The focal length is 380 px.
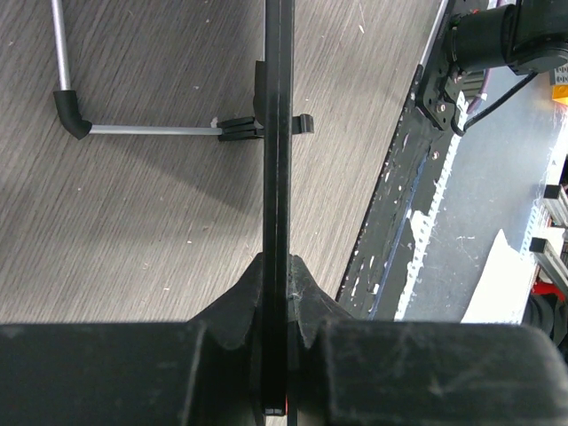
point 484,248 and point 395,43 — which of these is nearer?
point 395,43

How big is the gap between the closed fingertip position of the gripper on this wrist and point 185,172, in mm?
132

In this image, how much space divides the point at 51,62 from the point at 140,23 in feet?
0.186

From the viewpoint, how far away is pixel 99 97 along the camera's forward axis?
0.710 ft

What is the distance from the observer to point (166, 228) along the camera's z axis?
9.93 inches

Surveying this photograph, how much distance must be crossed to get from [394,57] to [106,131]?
30.0 cm

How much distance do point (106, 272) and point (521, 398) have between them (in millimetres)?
237

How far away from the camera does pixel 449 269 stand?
0.530 meters

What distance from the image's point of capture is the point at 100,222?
0.737ft

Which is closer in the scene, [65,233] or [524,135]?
[65,233]

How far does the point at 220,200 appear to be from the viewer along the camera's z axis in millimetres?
277

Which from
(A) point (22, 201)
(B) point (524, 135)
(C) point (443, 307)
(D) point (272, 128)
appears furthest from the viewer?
(B) point (524, 135)

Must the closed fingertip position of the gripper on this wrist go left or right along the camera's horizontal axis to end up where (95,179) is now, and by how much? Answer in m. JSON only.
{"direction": "left", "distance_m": 0.106}

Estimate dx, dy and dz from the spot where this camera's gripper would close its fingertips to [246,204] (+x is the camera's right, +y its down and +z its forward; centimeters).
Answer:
(-2.5, -2.5, 14.4)

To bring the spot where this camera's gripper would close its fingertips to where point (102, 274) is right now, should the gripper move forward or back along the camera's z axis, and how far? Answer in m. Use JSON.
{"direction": "forward", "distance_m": 0.079}

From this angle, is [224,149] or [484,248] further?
[484,248]

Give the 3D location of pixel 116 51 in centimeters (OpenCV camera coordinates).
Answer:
(-9.6, -9.3, 21.9)

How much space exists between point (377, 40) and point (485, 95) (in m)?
0.246

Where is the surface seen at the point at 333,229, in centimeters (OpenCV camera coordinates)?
(4.6, 1.5, 36.1)

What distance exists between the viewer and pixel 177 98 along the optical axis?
0.810 ft

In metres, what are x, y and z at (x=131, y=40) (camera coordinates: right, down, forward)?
(-0.089, -0.101, 0.224)

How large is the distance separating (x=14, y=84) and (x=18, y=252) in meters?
0.086

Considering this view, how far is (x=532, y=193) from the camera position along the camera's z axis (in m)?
0.729

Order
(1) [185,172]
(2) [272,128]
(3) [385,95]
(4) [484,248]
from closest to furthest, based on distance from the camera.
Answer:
(2) [272,128], (1) [185,172], (3) [385,95], (4) [484,248]

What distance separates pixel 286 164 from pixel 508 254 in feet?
2.368

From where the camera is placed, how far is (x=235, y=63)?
0.893ft

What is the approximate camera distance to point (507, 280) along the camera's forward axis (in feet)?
2.259
